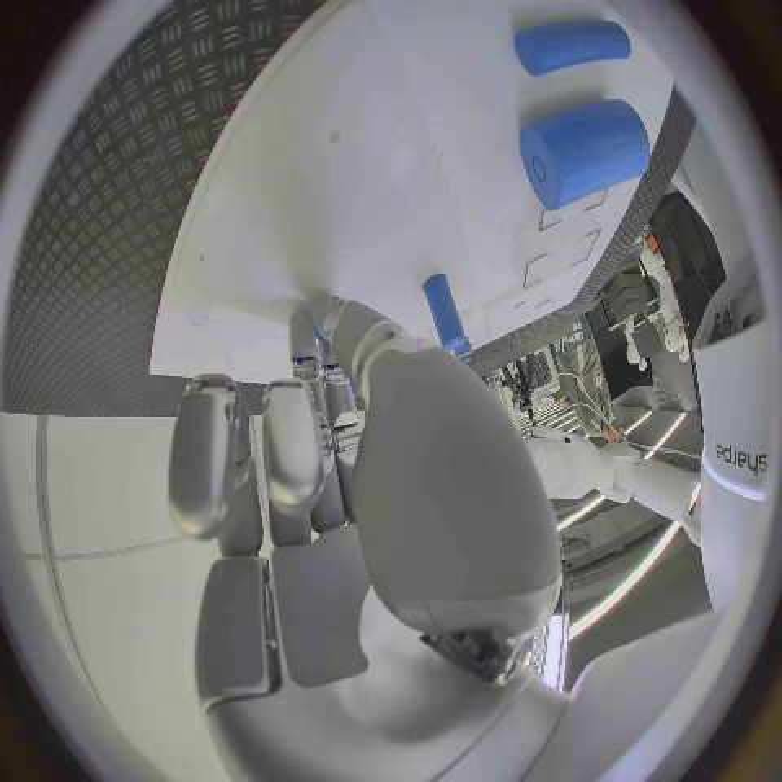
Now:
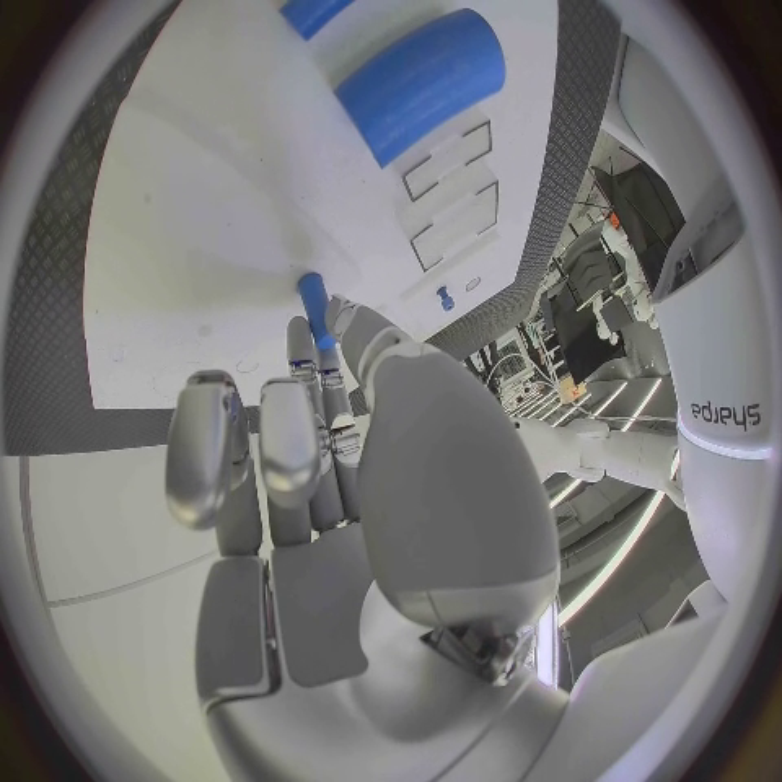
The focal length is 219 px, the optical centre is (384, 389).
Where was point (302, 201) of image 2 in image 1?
[458, 204]
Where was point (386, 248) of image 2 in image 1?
[497, 262]
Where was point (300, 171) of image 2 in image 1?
[469, 177]
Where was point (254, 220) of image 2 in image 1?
[412, 207]
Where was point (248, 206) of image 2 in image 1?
[413, 191]
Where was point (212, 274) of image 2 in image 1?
[346, 249]
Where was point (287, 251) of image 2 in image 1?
[424, 246]
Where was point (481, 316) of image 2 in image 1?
[533, 330]
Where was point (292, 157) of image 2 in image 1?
[469, 161]
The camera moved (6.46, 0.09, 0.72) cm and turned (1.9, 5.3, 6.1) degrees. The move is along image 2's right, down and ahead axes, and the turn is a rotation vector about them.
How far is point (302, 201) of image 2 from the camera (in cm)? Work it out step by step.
Match in image 1: (458, 204)
Lens distortion: too large to triangulate
Depth ~ 9.4 cm
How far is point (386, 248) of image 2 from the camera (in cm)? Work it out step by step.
Match in image 1: (497, 262)
Lens distortion: too large to triangulate
Depth ~ 15.2 cm
